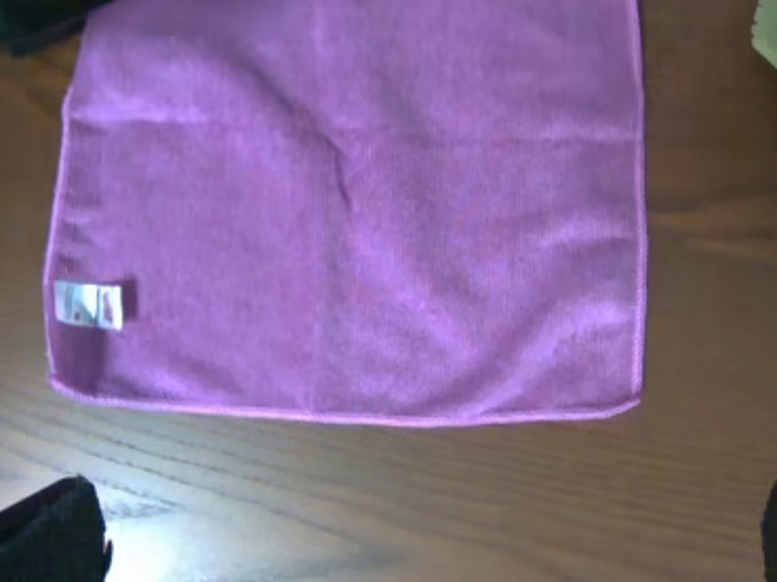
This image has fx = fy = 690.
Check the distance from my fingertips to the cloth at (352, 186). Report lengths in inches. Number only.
10.4
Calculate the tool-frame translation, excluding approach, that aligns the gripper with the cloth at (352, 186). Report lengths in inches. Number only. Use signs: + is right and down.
(-1.5, 1.2)
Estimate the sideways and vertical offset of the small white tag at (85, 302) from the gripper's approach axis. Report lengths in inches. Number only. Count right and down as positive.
(-6.7, 3.2)
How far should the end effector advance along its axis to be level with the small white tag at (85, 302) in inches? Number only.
9.1
